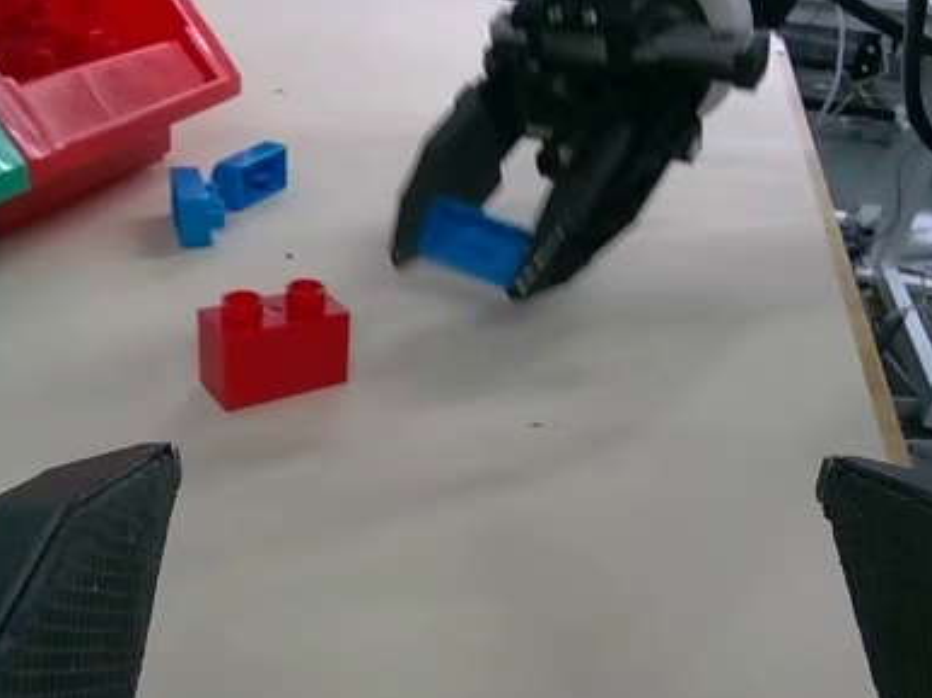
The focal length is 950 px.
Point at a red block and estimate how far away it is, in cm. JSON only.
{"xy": [269, 346], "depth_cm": 21.8}
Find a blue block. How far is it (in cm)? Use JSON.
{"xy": [467, 240], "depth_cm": 26.9}
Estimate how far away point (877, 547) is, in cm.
8.9
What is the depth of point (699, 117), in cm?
26.9
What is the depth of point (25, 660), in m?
0.064
